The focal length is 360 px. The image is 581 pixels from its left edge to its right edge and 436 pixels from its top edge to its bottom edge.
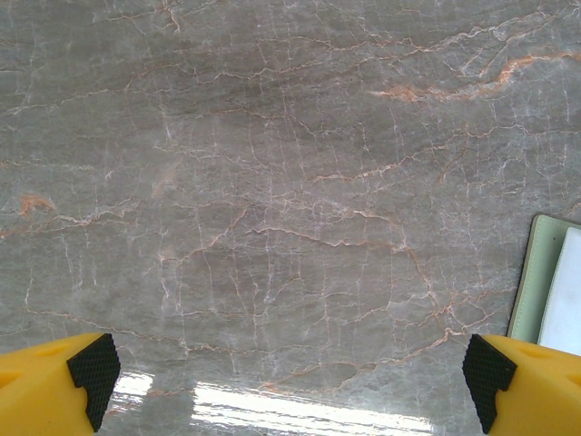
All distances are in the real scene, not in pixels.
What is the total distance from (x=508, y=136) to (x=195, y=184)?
0.214m

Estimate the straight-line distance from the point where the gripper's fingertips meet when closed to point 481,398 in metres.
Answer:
0.048

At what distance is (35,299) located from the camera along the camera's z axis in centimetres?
20.8

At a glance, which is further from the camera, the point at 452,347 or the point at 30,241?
the point at 452,347

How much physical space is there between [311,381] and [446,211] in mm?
143

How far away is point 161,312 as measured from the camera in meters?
0.217

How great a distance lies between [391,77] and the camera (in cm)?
23.4

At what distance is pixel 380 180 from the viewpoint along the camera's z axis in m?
0.234

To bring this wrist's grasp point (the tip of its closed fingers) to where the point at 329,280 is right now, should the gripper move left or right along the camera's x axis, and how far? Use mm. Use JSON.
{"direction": "right", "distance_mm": 27}

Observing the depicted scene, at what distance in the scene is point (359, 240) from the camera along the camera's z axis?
232 mm

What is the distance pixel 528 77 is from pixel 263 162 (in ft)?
0.640

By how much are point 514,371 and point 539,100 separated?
0.802 feet

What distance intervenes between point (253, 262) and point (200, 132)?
87 mm

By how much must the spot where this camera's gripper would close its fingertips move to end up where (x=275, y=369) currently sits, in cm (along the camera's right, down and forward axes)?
(-0.8, 6.0, 13.2)

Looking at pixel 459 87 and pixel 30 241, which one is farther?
pixel 459 87

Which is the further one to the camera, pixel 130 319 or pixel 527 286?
pixel 527 286

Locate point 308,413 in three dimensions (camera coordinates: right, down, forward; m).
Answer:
(0.014, 0.125, 0.228)

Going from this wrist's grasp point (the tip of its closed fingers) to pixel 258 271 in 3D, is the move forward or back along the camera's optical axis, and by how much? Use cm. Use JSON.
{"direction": "forward", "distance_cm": 13.0}

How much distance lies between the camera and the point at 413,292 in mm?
236

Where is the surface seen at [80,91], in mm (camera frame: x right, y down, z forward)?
(-123, -76, 211)

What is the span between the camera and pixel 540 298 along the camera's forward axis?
0.791 ft

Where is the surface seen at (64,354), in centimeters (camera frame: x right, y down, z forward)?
(-4.8, 2.9, 7.7)

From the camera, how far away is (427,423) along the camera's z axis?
238mm

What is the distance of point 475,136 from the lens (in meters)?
0.242

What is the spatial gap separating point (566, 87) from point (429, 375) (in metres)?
0.223
